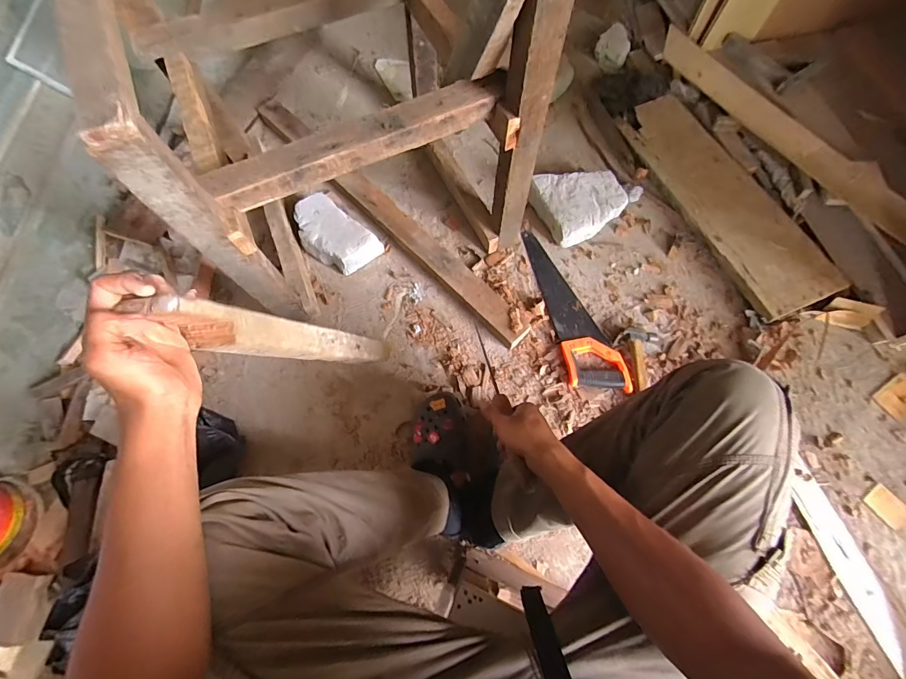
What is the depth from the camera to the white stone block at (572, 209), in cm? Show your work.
Edges: (528, 201), (629, 201)
True span across the line of sight ≈ 24.3 cm
Span in pixels = 629 − 528 = 101 px
Focal length ≈ 410 px
Depth = focal length × true span ÷ span in pixels = 410 × 24.3 ÷ 101 = 98.6 cm
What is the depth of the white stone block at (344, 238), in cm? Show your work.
Edges: (296, 202), (370, 263)
True span across the line of sight ≈ 22.5 cm
Span in pixels = √((370 − 296)² + (263 − 202)²) = 96 px
Depth = focal length × true span ÷ span in pixels = 410 × 22.5 ÷ 96 = 96.1 cm
